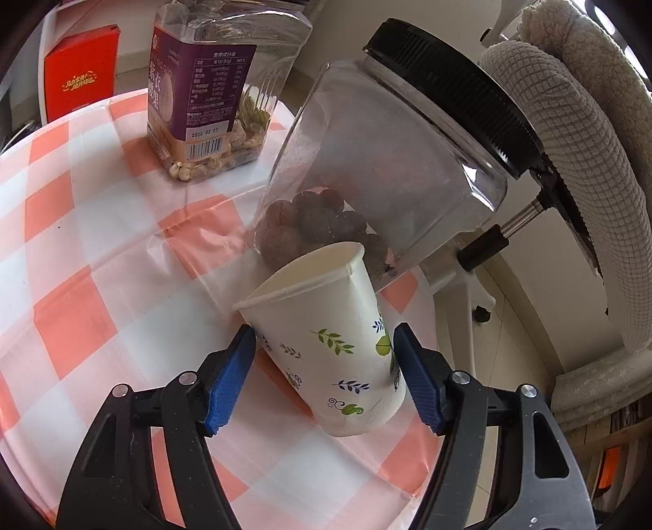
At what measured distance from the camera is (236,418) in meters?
0.112

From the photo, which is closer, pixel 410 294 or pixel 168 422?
pixel 168 422

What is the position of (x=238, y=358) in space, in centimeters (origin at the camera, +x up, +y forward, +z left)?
(-3.7, 9.2, 3.5)

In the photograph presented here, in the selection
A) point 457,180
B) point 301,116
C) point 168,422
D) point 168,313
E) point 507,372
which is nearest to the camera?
point 168,422

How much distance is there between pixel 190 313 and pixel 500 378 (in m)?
0.891

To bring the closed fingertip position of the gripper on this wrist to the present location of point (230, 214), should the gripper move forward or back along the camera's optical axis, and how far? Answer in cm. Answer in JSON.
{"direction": "forward", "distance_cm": 4.1}

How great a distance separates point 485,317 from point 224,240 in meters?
0.784

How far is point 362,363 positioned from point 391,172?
0.072 metres

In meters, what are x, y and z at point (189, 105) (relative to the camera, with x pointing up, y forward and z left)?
(0.095, 0.109, 0.081)

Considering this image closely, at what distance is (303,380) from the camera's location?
0.100m

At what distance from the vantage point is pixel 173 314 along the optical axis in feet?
0.404

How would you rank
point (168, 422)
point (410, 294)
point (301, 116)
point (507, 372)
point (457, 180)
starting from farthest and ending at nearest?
point (507, 372) → point (410, 294) → point (301, 116) → point (457, 180) → point (168, 422)

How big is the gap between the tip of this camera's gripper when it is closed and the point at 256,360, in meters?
0.045

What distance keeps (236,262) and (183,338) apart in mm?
60

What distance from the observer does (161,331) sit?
4.54 inches

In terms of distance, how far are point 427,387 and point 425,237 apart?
5.7 centimetres

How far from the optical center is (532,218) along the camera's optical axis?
342 millimetres

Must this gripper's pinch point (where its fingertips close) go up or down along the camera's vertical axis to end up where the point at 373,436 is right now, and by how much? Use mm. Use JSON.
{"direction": "down", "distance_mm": 75}

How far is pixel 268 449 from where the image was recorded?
4.33 inches

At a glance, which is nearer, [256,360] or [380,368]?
[380,368]

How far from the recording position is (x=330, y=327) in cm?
8.7

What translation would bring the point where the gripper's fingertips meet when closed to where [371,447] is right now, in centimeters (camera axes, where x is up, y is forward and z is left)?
(-8.2, 0.2, -2.8)

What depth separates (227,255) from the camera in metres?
0.155

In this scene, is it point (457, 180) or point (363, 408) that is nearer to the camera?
point (457, 180)

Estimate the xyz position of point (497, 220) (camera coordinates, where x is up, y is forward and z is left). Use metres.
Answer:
(0.177, 0.791, -0.656)

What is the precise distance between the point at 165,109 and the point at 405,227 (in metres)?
0.168

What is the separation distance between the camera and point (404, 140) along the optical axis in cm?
7.5
